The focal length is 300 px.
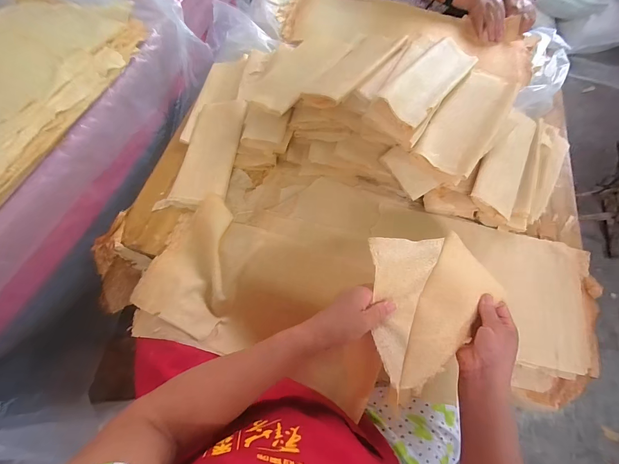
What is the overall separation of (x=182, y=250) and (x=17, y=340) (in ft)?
1.150

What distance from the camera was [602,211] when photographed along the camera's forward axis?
126.7 cm

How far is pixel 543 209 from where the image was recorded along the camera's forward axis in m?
0.693

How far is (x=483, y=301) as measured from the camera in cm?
43.9

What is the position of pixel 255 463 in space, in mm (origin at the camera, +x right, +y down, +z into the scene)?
(-41, 174, 222)

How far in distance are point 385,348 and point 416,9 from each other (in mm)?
1145

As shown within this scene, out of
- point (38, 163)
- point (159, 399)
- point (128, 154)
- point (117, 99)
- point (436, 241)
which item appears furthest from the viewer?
point (128, 154)

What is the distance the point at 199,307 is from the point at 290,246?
20.6cm

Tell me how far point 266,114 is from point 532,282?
0.663 m

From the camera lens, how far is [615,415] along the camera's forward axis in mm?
1013

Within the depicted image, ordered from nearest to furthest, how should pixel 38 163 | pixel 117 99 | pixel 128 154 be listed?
pixel 38 163
pixel 117 99
pixel 128 154

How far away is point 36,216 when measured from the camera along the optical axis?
0.531 meters

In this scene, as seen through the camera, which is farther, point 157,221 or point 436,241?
point 157,221

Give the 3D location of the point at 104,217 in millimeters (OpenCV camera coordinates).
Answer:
(-467, -32, 672)

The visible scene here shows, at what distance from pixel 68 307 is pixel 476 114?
3.160ft

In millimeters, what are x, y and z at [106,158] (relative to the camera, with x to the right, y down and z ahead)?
(-432, -157, 628)

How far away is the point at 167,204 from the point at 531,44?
1166 millimetres

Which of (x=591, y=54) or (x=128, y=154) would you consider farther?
(x=591, y=54)

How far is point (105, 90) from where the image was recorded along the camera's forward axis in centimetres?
60.1

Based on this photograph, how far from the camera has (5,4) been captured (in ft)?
2.160

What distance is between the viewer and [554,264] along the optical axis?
0.625m

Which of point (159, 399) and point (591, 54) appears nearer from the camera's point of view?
point (159, 399)

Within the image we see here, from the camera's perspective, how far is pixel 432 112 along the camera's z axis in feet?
1.916
